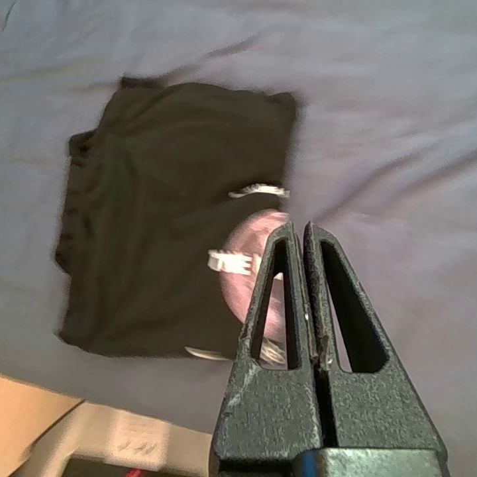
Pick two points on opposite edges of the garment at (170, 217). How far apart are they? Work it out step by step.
Actual size ~ 29.9 cm
Opposite edges: (153, 355), (188, 83)
Apparent size = sqrt((188 - 153)**2 + (355 - 83)**2) = 274 px
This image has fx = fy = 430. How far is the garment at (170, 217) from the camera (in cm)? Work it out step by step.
Depth = focal length * actual size / apparent size = 430 * 29.9 / 274 = 46.9 cm
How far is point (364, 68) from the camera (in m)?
0.487
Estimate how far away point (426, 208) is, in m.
0.417
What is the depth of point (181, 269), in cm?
44.2
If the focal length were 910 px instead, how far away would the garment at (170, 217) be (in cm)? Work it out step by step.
Depth = focal length * actual size / apparent size = 910 * 29.9 / 274 = 99.3 cm
